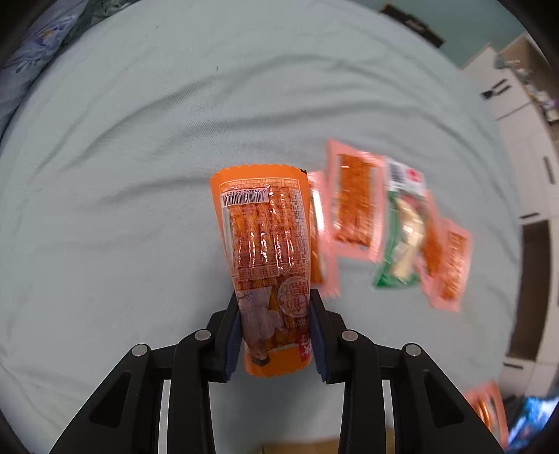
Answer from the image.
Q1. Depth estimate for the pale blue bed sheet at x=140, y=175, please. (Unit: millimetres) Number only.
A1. 156

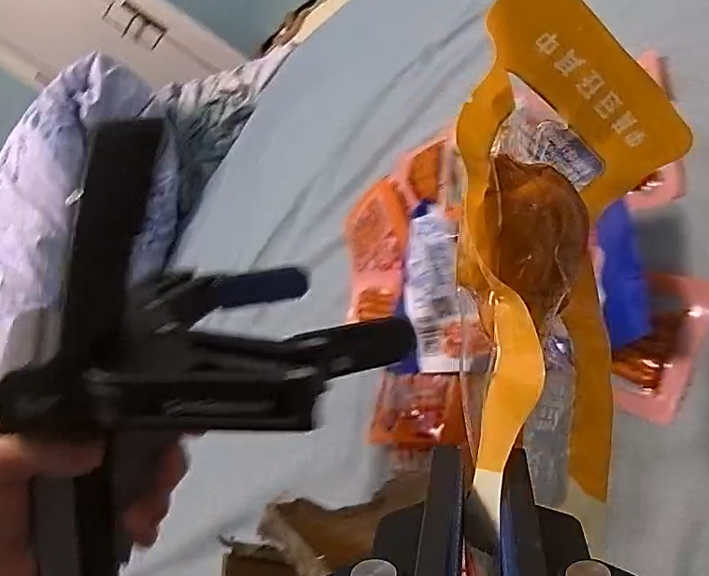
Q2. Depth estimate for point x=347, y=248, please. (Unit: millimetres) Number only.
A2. 462

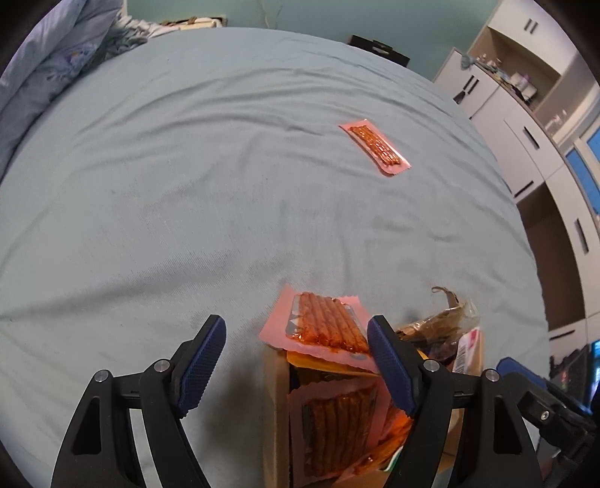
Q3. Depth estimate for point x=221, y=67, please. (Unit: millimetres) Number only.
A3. 315

